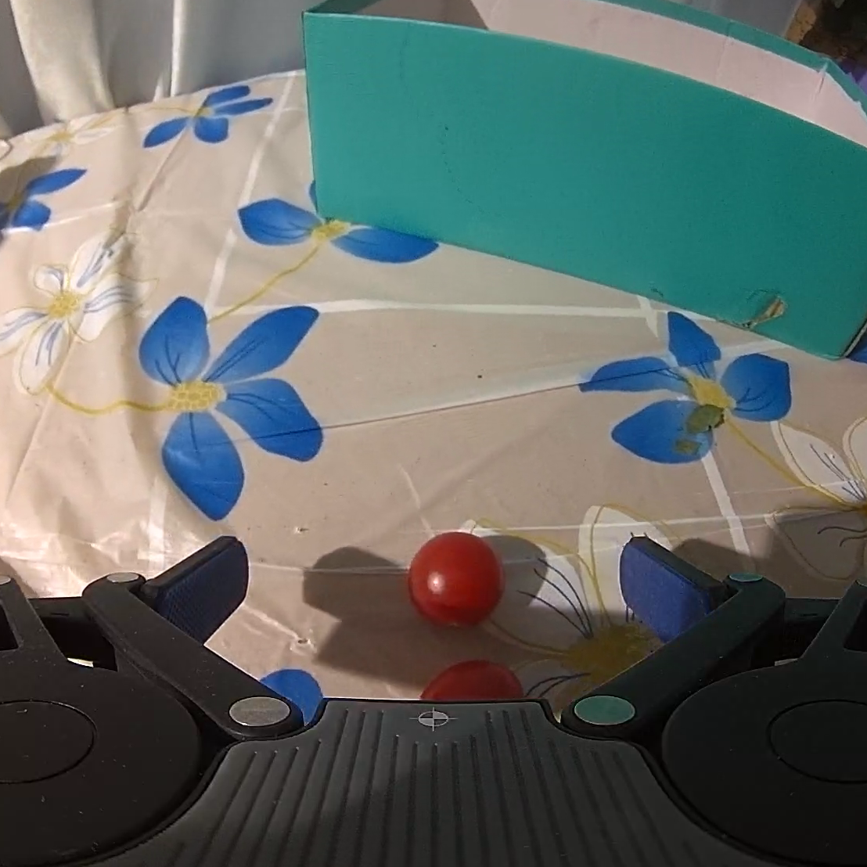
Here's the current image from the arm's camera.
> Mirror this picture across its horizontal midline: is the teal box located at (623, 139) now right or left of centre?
right
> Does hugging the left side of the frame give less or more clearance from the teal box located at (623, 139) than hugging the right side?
more
